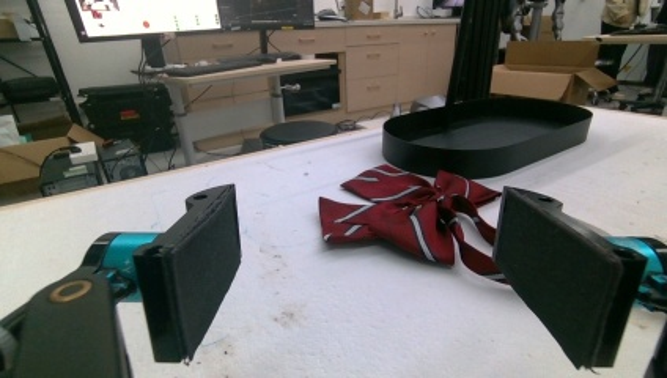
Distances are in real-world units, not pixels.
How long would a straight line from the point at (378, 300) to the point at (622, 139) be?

Approx. 16.5 inches.

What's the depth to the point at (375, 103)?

Approx. 124.1 inches.

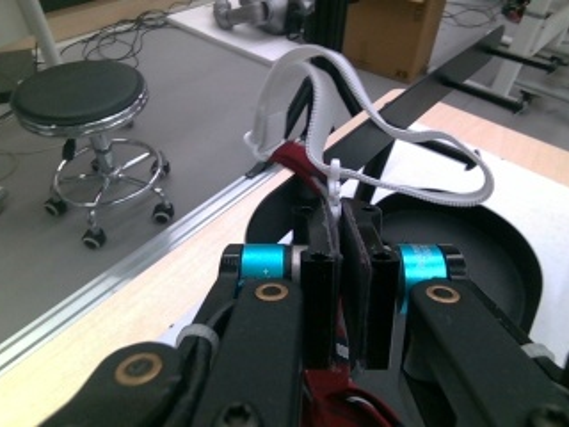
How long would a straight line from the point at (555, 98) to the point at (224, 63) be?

Approx. 63.5 inches.

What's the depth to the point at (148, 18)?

Approx. 93.1 inches.

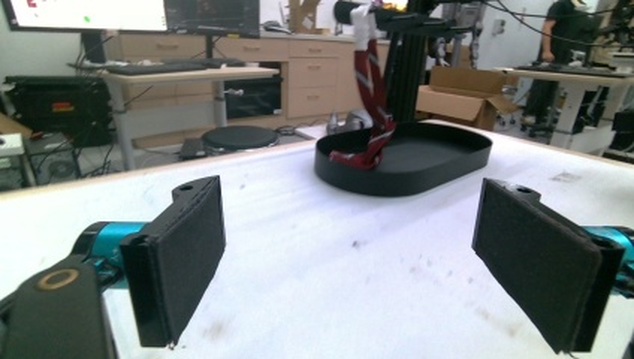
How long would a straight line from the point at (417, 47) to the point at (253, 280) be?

Approx. 57.2 inches.

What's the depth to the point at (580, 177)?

Approx. 17.4 inches.

